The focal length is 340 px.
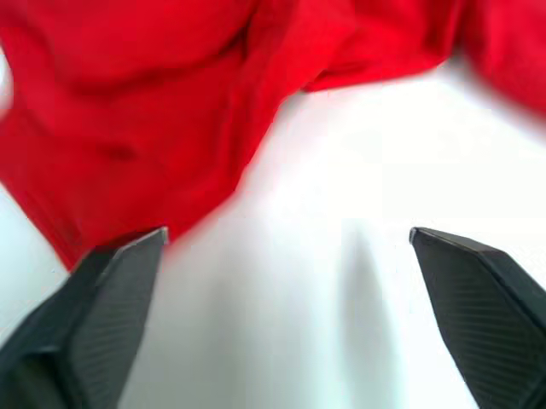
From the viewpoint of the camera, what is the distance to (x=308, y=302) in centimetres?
11.9

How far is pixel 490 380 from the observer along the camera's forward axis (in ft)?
0.215

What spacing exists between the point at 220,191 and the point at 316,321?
0.057 meters

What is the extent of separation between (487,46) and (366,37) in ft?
0.193

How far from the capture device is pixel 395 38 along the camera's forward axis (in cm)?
17.2

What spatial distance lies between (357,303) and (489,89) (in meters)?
0.129

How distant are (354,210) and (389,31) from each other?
0.344 feet

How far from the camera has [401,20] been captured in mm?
173

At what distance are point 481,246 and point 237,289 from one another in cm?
7.7

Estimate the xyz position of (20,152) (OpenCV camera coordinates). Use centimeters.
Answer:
(-10.5, -2.1, 13.6)

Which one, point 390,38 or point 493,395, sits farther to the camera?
point 390,38

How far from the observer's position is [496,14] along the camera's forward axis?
16.2cm

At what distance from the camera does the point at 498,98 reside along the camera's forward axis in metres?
0.162

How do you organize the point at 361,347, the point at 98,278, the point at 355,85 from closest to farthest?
the point at 98,278 < the point at 361,347 < the point at 355,85

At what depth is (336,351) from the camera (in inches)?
4.40

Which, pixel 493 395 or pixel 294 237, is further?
pixel 294 237

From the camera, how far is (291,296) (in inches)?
4.69

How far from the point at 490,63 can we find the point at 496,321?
0.488 ft

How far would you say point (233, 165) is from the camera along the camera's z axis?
0.124 metres

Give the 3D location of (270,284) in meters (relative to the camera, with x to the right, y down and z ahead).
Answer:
(-0.001, 0.030, 0.120)

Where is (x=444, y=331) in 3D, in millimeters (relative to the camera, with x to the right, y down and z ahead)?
(43, 32, 83)

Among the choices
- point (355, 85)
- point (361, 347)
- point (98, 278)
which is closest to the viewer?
point (98, 278)
